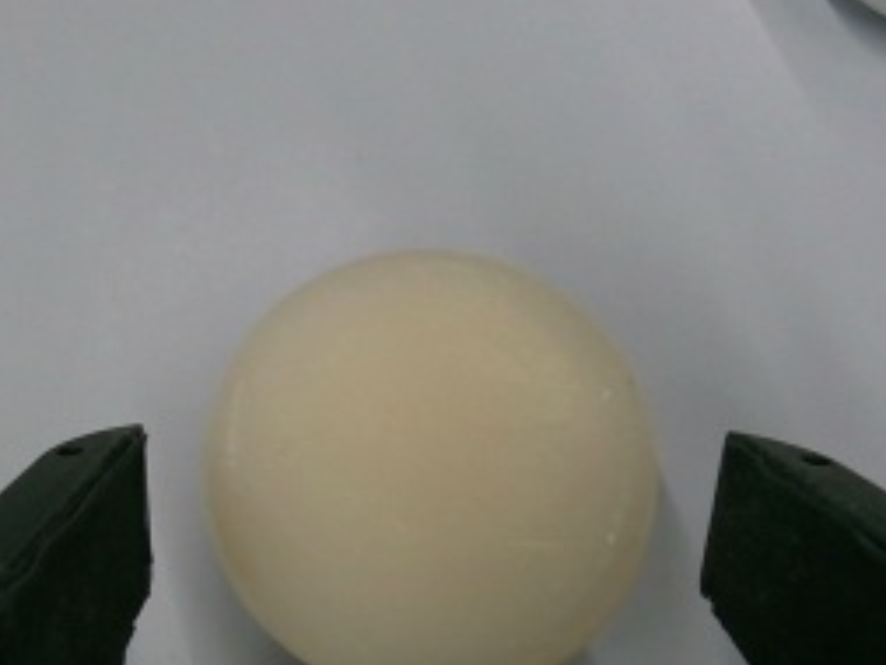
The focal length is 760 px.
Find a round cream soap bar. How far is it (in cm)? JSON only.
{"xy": [428, 470], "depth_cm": 10.4}
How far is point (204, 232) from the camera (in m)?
0.155
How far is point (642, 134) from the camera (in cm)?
16.0
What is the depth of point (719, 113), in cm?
16.1
